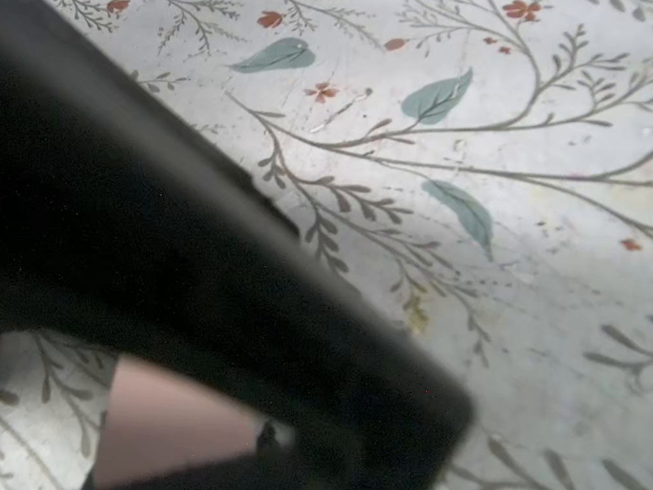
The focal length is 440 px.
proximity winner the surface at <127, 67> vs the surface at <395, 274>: the surface at <395, 274>
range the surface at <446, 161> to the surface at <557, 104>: 1.7 inches
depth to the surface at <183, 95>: 6.3 inches
